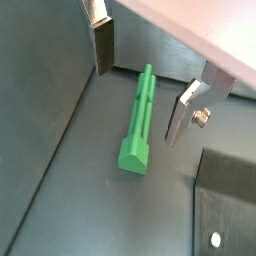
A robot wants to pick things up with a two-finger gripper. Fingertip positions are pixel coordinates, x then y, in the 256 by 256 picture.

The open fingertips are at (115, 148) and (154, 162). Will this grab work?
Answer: Yes

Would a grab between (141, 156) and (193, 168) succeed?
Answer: No

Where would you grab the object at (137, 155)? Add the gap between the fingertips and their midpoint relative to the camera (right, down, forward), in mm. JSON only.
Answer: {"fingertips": [[119, 135], [148, 187]], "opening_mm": 73, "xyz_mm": [11, 33, 226]}

